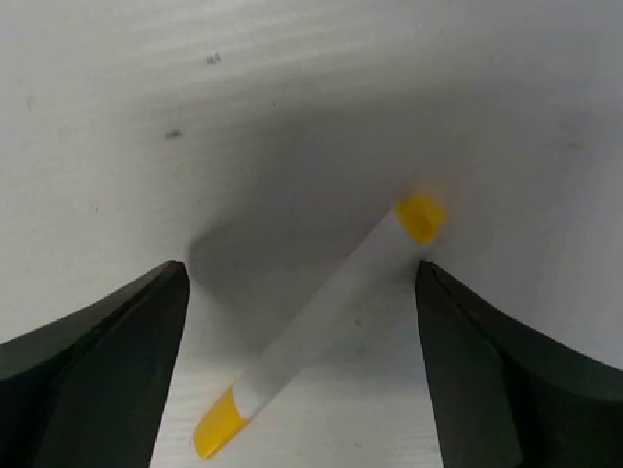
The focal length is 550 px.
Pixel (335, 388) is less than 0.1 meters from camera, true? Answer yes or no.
No.
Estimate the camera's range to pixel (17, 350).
0.087 meters.
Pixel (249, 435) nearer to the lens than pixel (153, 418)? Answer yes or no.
No.
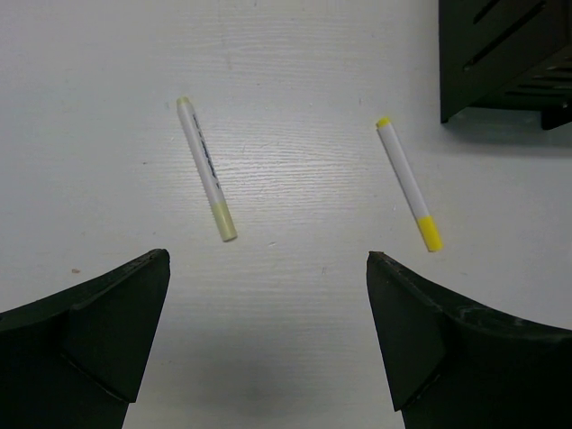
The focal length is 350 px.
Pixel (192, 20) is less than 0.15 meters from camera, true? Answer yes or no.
No.
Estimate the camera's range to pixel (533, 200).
0.324 meters.
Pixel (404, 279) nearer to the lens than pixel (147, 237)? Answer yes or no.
Yes.
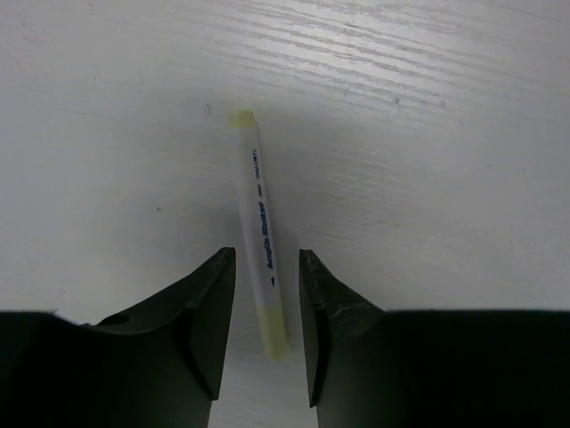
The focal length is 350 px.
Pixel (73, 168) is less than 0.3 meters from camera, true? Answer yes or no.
Yes.
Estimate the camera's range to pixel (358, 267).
0.171 meters.
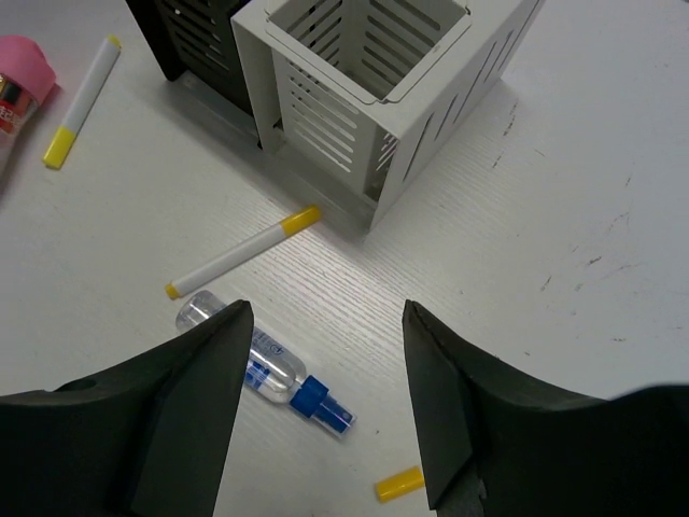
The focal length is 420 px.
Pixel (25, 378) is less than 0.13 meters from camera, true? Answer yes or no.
No.
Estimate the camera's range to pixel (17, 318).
0.291 meters.
